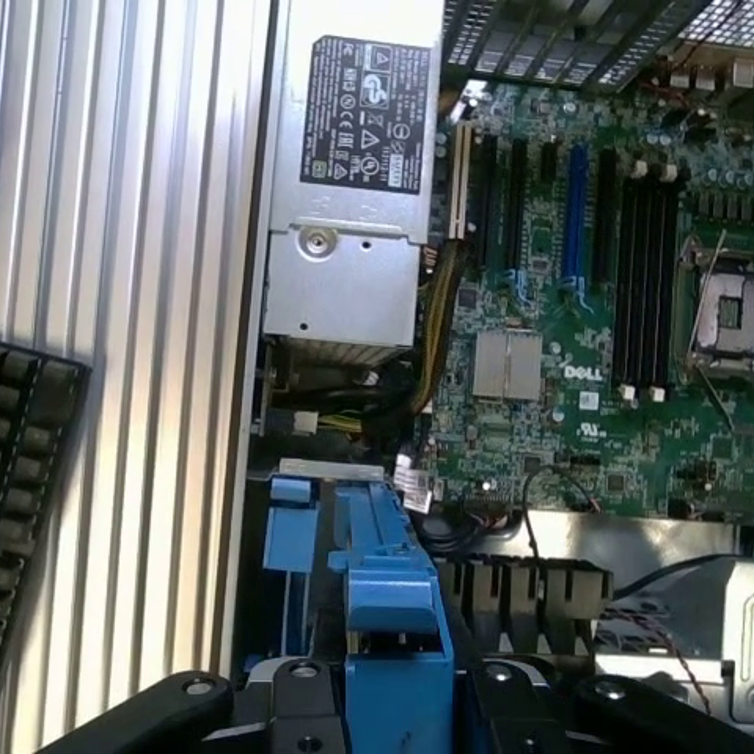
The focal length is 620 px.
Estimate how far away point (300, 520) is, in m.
0.257
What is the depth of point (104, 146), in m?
0.414
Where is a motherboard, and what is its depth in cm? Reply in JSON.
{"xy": [644, 346], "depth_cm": 40.6}
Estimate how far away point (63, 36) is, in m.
0.413
